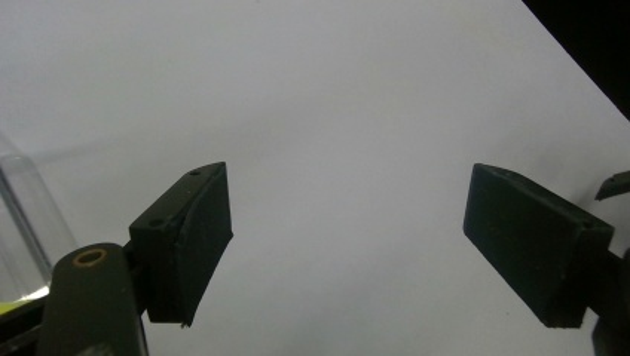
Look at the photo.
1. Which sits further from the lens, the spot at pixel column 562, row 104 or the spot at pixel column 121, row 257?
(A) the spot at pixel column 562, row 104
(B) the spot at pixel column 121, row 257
(A) the spot at pixel column 562, row 104
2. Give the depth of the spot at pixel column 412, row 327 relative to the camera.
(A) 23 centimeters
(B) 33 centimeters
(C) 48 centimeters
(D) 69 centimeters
(A) 23 centimeters
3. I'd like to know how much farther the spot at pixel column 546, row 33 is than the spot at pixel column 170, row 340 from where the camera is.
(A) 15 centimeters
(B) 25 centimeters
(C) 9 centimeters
(B) 25 centimeters
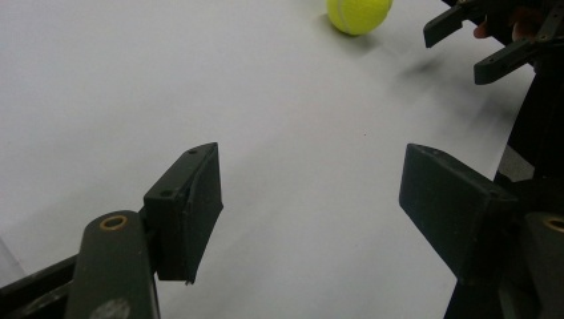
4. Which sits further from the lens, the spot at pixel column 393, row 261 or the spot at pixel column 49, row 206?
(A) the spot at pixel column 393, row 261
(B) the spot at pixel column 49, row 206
(A) the spot at pixel column 393, row 261
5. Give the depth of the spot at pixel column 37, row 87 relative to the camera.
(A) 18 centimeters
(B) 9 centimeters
(A) 18 centimeters
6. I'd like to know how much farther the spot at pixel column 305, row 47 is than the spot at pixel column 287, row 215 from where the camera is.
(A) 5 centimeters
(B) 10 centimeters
(B) 10 centimeters
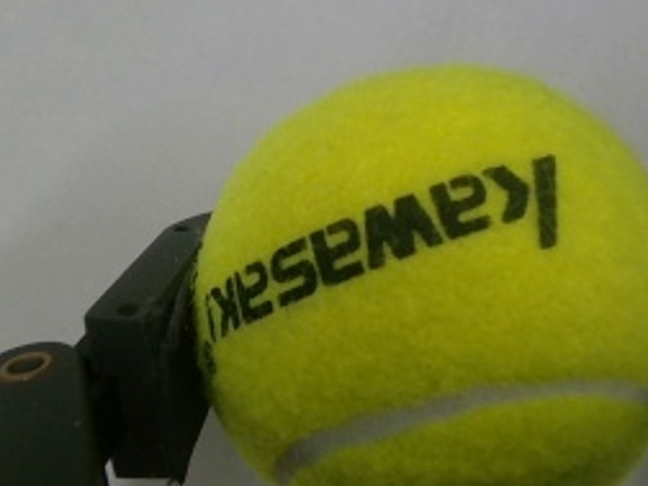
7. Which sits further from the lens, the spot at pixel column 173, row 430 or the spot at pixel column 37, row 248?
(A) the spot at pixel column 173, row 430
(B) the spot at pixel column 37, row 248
(B) the spot at pixel column 37, row 248
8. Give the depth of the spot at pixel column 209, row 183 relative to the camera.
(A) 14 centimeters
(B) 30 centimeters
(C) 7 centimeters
(A) 14 centimeters
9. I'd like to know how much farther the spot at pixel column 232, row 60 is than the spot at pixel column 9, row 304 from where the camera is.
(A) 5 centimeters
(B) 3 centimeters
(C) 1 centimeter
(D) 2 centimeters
(B) 3 centimeters
